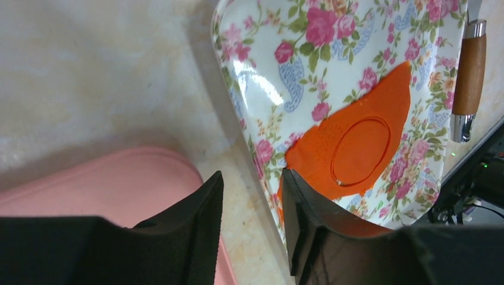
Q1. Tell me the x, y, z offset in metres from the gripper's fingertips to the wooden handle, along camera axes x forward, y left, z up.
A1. (0.083, -0.199, 0.103)

